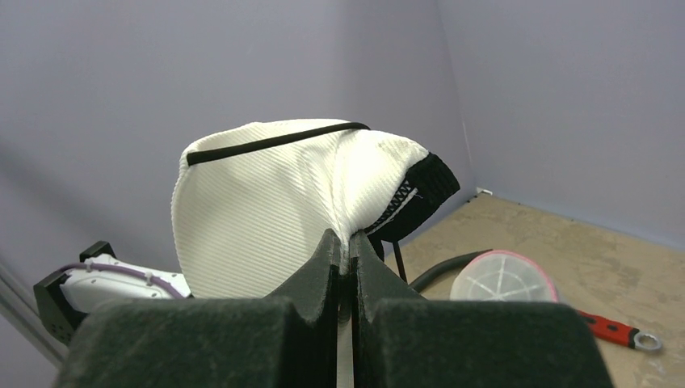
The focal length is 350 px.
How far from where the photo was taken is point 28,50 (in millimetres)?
535

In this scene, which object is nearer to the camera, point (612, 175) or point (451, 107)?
point (612, 175)

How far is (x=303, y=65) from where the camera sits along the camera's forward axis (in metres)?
0.73

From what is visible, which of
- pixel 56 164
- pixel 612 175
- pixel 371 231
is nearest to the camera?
pixel 371 231

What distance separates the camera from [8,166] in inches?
21.93

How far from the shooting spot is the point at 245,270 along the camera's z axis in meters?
0.15

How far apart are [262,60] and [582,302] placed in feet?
2.41

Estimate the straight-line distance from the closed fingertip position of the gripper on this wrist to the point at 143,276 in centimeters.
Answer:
38.3

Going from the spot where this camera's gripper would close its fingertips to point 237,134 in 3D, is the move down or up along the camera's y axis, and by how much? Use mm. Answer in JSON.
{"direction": "up", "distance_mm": 44}

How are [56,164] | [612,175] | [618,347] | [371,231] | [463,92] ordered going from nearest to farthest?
1. [371,231]
2. [618,347]
3. [56,164]
4. [612,175]
5. [463,92]

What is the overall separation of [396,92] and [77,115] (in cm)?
64.1

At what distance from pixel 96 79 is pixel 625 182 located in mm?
970

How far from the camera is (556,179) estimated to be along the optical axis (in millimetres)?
795

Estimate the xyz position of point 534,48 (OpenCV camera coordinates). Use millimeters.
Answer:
(372, -305, 699)

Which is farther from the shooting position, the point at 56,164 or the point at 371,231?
the point at 56,164

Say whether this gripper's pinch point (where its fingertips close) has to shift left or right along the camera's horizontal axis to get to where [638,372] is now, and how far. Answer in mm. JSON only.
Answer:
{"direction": "right", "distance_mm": 397}

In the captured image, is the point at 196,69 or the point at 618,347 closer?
the point at 618,347

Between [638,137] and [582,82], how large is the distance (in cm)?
13.7

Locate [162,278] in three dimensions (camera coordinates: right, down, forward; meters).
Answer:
(-0.227, 0.096, 0.424)

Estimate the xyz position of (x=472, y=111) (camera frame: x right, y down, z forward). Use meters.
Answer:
(0.327, -0.232, 0.923)

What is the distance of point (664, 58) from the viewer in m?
0.53

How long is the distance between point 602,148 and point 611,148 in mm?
18

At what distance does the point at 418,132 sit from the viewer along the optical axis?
2.992 ft

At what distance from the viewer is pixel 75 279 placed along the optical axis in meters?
0.43

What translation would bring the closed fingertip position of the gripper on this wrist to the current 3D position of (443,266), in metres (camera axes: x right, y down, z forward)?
(0.205, 0.128, 0.609)

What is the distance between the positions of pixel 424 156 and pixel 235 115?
0.63m

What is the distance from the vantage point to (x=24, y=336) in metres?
0.62
